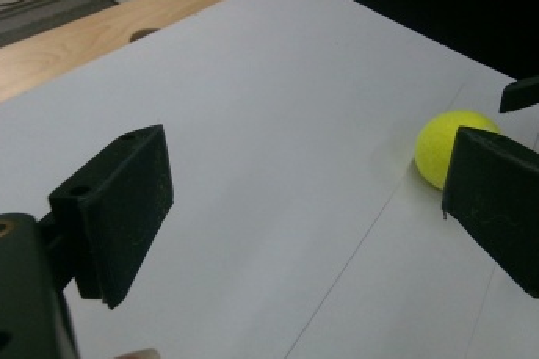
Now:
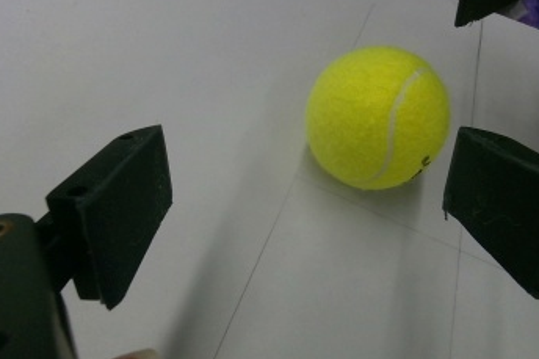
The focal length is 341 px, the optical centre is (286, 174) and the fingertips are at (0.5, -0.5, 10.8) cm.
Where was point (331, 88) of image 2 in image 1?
[436, 128]
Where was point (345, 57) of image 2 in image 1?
[446, 113]
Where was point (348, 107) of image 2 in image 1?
[444, 138]
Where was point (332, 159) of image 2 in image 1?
[430, 166]
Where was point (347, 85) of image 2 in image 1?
[446, 127]
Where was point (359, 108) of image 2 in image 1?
[451, 140]
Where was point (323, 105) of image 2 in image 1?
[430, 137]
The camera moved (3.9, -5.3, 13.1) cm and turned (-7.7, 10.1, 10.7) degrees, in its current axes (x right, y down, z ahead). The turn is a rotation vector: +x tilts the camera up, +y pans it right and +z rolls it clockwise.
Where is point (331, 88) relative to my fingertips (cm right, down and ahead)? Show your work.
Same point in image 1: (436, 128)
Lens distortion: small
Without the rotation = (436, 128) rotated by (7.7, -10.1, -10.7) degrees = (358, 63)
Parallax in x = 358 - 331 = 27 px
Pixels from centre = 358 - 286 = 72 px
Depth = (focal length * move right - pixels from centre * move ahead) / parallax = (341 * 3.9 - 72 * 13.1) / 27 = (1329.9 - 943.2) / 27 = 386.7 / 27 = 14.3 cm
Right of the camera = (x - centre x) * depth / focal length = (331 - 286) * 14.3 / 341 = 1.9 cm
Down from the camera = (y - centre y) * depth / focal length = (88 - 174) * 14.3 / 341 = -3.6 cm
From the fingertips = (right, down, depth) - fingertips = (1.9, -3.6, 14.3) - (0.5, -0.5, 10.8) = (1.4, -3.1, 3.5) cm
Between the fingers? no
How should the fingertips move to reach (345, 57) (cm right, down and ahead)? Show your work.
Same point in image 1: (446, 113)
Lens distortion: small
Without the rotation = (446, 113) rotated by (7.7, -10.1, -10.7) degrees = (365, 47)
Parallax in x = 365 - 345 = 20 px
Pixels from centre = 365 - 286 = 79 px
Depth = (focal length * move right - pixels from centre * move ahead) / parallax = (341 * 3.9 - 79 * 13.1) / 20 = (1329.9 - 1034.9) / 20 = 295 / 20 = 14.8 cm
Right of the camera = (x - centre x) * depth / focal length = (345 - 286) * 14.8 / 341 = 2.6 cm
Down from the camera = (y - centre y) * depth / focal length = (57 - 174) * 14.8 / 341 = -5.1 cm
From the fingertips = (right, down, depth) - fingertips = (2.6, -5.1, 14.8) - (0.5, -0.5, 10.8) = (2.1, -4.6, 4.0) cm
Between the fingers? no
